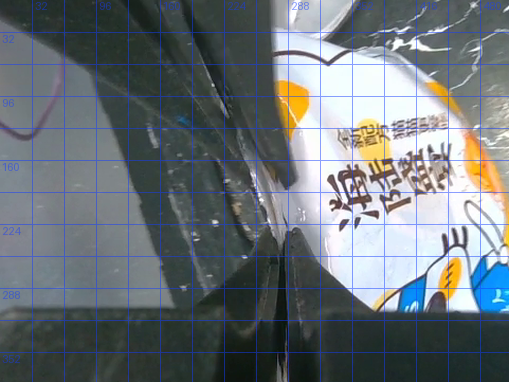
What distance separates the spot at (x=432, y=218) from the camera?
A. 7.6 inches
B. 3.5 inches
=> A
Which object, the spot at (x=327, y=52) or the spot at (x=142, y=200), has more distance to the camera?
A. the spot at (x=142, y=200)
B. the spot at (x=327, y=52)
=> A
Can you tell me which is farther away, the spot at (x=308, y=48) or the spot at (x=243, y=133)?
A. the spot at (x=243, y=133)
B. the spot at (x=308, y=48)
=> B
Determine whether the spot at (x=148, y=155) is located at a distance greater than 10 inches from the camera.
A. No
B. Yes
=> B
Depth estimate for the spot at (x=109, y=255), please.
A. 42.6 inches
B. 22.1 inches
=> B
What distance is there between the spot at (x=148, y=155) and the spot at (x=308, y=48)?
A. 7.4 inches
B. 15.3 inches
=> B
